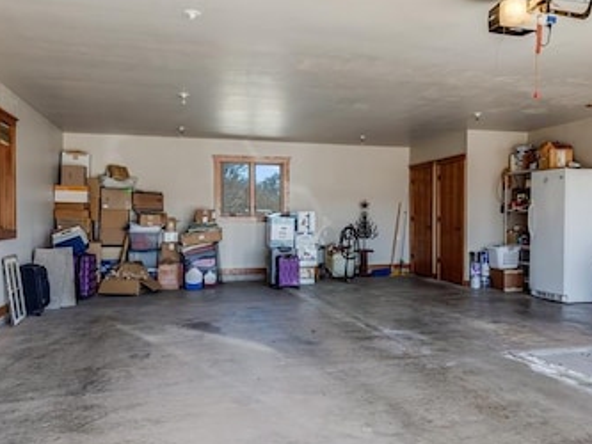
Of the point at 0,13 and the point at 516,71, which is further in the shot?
the point at 516,71

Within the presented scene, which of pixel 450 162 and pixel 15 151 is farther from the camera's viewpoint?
pixel 450 162

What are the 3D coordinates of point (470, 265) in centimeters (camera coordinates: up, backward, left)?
(-74, -981, -296)

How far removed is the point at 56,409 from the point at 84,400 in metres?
0.20

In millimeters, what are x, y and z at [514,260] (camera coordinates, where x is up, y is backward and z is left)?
(-618, -9257, -3547)

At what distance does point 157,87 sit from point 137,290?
11.8 feet

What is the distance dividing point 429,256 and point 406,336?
5.62 m

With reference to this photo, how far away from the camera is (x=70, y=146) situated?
36.9 feet

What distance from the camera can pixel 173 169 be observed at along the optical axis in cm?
1165

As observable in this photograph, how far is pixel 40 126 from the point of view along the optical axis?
9.39m

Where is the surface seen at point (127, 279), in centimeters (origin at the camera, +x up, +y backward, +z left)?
(-91, -981, 252)

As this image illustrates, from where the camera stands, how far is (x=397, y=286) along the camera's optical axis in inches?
400

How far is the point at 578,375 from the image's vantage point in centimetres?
425

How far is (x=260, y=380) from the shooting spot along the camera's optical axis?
14.9ft

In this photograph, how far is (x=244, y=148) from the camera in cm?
1186

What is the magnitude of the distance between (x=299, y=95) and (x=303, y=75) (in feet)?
3.20

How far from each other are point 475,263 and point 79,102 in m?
6.27

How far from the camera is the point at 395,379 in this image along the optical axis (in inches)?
174

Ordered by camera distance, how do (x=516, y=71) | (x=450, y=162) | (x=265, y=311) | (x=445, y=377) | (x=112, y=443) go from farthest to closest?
(x=450, y=162)
(x=265, y=311)
(x=516, y=71)
(x=445, y=377)
(x=112, y=443)

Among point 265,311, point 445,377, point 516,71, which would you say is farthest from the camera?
point 265,311

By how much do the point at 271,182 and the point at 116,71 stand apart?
5490 millimetres

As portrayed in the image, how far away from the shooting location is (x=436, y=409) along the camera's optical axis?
366 cm

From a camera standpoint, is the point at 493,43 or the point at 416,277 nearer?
the point at 493,43
